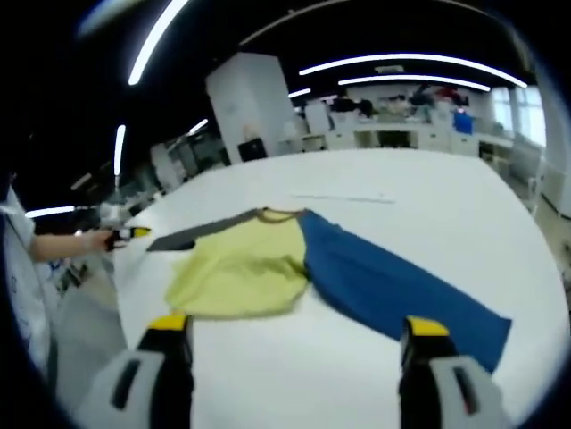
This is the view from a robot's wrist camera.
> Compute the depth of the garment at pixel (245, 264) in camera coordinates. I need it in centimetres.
Maybe 30.3 centimetres.
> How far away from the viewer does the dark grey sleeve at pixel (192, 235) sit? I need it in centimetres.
Roughly 50.8 centimetres from the viewpoint.
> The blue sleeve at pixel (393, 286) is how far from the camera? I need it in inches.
The depth is 8.4 inches.
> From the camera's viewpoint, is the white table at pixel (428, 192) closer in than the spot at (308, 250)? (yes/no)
No
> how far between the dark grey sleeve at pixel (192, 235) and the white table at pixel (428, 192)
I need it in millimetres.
Best guess: 677 millimetres.
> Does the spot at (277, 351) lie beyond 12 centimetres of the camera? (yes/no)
Yes
